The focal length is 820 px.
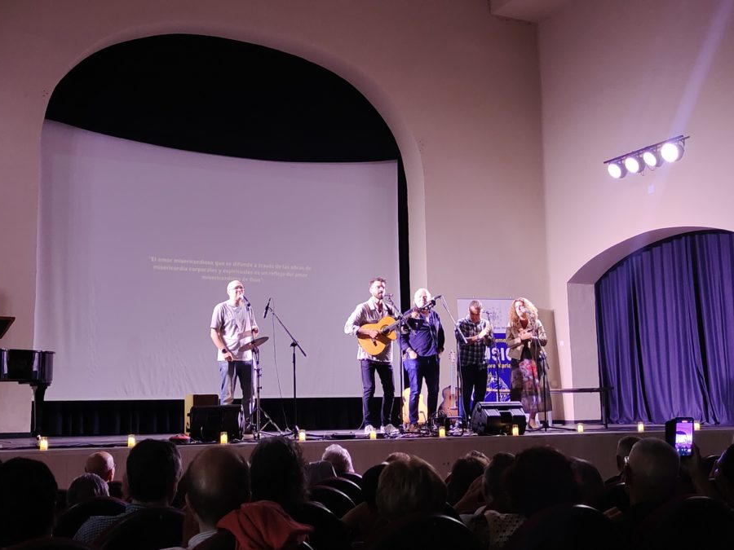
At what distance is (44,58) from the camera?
8616 millimetres

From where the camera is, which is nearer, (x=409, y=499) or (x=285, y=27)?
(x=409, y=499)

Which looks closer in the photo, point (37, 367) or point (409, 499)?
point (409, 499)

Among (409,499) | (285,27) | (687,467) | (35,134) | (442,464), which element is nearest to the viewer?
(409,499)

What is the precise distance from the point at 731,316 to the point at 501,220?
3010 mm

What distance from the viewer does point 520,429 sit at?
7355mm

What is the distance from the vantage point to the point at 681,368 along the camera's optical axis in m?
10.2

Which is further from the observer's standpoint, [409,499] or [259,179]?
[259,179]

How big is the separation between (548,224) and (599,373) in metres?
2.09

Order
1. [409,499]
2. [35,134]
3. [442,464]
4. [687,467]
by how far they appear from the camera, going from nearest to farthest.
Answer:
[409,499] < [687,467] < [442,464] < [35,134]

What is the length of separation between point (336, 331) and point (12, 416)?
12.9 feet

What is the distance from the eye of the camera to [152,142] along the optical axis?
938 centimetres

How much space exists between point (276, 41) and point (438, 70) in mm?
2216

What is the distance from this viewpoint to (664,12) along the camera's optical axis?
31.8ft

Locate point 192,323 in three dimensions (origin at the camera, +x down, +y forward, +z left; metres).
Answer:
(0.56, 9.44, 2.02)

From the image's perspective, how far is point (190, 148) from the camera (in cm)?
964

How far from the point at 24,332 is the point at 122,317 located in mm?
1131

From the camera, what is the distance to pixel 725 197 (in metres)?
8.89

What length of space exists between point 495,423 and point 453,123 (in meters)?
4.92

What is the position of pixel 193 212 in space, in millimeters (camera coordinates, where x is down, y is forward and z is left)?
(-734, 9562, 2026)

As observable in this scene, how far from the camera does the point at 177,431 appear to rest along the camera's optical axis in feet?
31.3

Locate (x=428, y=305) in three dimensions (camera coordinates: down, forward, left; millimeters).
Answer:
(273, 7472, -556)

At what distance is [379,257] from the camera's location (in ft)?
35.2
